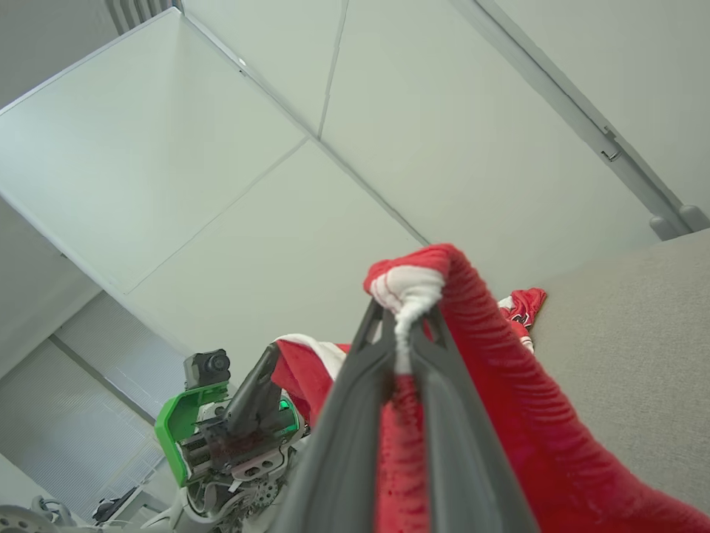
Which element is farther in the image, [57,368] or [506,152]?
[57,368]

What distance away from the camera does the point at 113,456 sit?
3039 millimetres

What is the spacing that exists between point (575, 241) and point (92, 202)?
1.552 meters

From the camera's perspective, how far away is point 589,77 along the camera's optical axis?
2.174 ft

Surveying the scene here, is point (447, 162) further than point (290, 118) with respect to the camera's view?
No

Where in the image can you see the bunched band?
(412,284)

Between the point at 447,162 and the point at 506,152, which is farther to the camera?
the point at 447,162

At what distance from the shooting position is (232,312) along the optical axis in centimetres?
134.6

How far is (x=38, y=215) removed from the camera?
4.157ft

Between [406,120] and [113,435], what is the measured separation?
3.390m

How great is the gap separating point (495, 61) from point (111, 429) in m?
3.675

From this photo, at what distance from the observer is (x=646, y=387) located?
0.351 m

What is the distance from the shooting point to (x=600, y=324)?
1.584 feet

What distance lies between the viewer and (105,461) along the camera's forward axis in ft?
9.918

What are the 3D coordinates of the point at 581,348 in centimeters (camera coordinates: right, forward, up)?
(31.8, 48.3, -11.6)

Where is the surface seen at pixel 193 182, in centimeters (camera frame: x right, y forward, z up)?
(-58.1, 138.1, 30.4)

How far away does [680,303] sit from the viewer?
1.261 ft

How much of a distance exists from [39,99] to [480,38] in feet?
4.828
